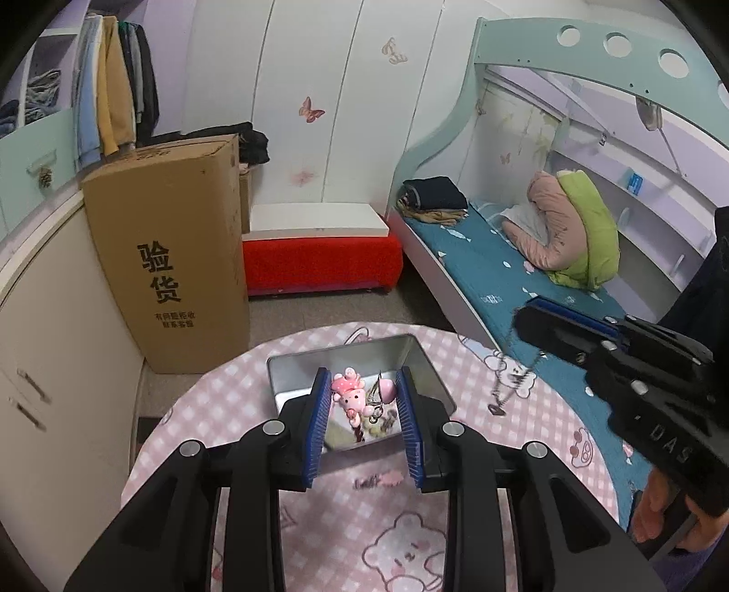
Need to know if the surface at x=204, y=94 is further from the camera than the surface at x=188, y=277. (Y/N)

Y.

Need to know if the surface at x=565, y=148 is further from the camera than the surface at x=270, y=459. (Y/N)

Y.

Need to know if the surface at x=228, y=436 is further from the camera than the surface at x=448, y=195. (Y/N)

N.

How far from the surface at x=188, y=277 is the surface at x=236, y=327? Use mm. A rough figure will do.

About 268 mm.

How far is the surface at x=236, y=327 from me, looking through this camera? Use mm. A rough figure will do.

About 917 mm.

